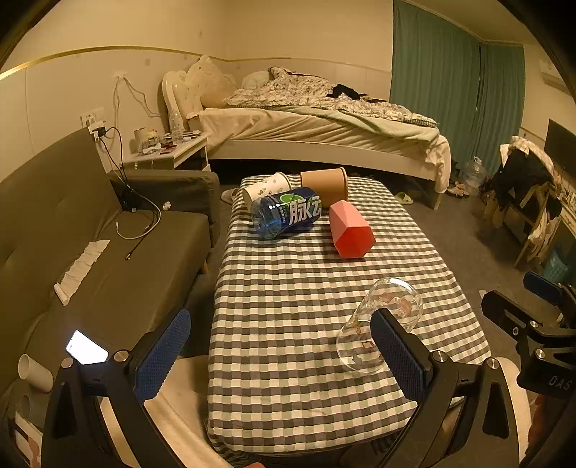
How long is the blue bottle physically? Tell me briefly.
Answer: My estimate is 12.0 centimetres.
closer one? the blue bottle / the brown paper cup located at (328, 182)
Tell me briefly.
Answer: The blue bottle is closer.
Check whether the blue bottle measures more than 10 centimetres from side to side. True or false?
Answer: false
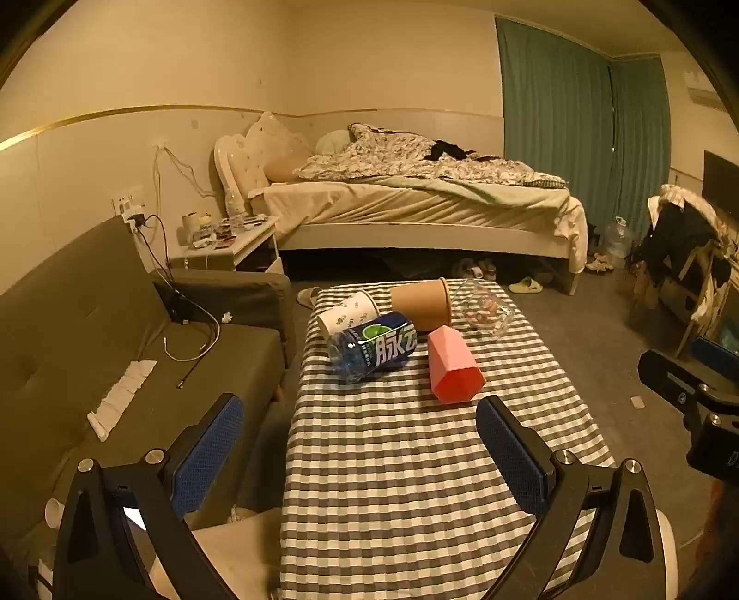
closer one? the blue bottle / the white paper cup located at (358, 309)
Tell me briefly.
Answer: The blue bottle is closer.
Check whether the brown paper cup located at (424, 303) measures more than 4 centimetres from side to side. True or false?
Answer: true
